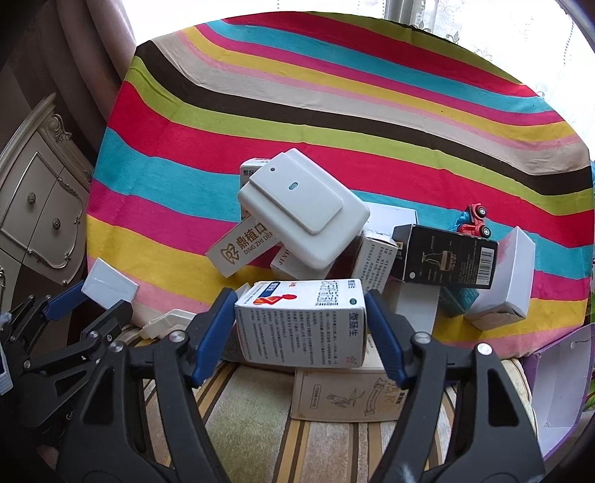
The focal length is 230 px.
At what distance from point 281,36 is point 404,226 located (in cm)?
47.7

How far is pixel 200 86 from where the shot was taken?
0.297 meters

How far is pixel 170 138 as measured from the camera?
10.25 inches

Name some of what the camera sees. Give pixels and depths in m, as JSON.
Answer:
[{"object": "white medicine box", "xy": [301, 319], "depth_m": 0.103}, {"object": "beige flat box", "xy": [345, 394], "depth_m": 0.110}, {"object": "white-and-orange toothpaste box", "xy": [242, 246], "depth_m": 0.176}, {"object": "large white plastic case", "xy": [303, 215], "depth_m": 0.150}, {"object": "red toy car", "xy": [474, 219], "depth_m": 0.191}, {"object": "black box", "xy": [444, 256], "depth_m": 0.130}]

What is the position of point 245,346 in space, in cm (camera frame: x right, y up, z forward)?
(-3.0, -6.2, 10.9)

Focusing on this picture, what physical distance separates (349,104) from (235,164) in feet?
0.707

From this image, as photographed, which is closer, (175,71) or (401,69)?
(175,71)

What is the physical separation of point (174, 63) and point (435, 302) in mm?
455

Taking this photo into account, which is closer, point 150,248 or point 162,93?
point 150,248

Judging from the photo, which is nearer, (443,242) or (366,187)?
(443,242)

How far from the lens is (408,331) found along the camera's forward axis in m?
0.076

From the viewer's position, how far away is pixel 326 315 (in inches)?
3.96

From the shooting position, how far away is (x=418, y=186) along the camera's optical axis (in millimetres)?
250

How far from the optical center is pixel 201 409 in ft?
0.357

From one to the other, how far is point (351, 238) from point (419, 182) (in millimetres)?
165

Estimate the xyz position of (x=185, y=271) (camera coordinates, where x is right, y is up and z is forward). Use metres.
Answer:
(-0.114, -0.041, 0.203)

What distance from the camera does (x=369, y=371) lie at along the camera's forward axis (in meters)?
0.109

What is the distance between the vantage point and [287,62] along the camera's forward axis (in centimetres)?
35.7
